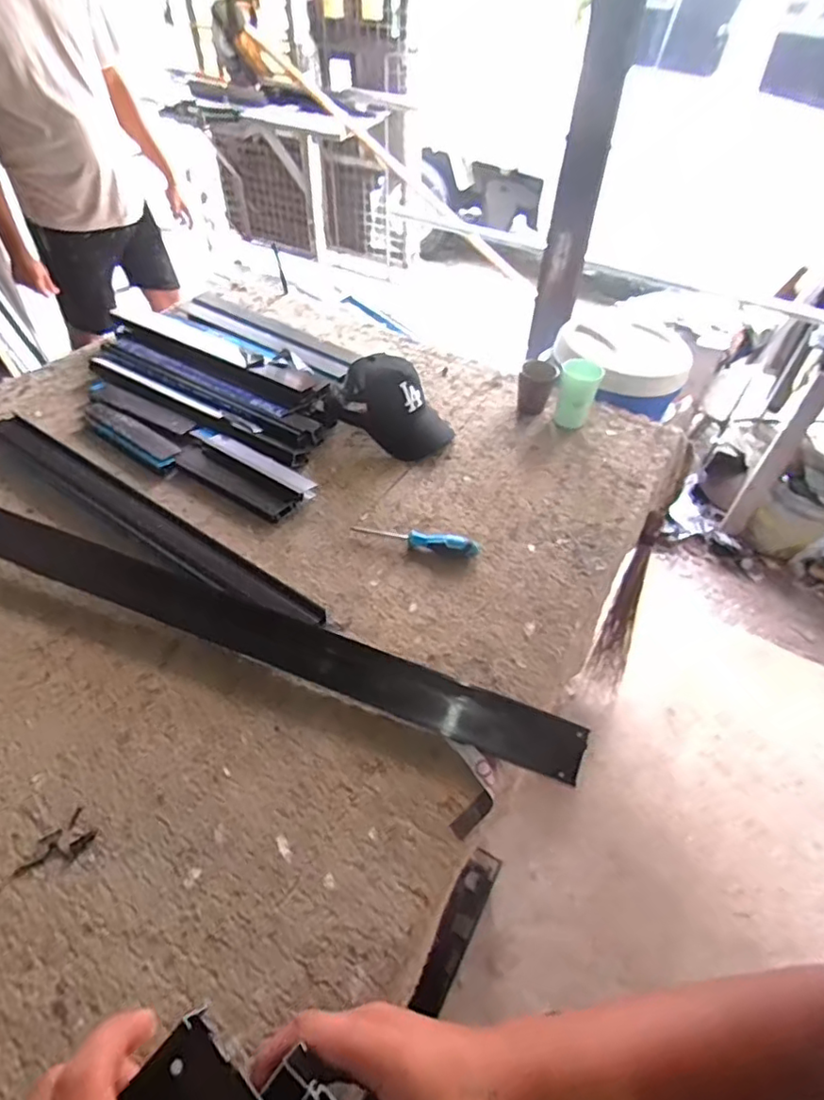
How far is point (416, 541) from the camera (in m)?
0.944
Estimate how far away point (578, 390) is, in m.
1.115
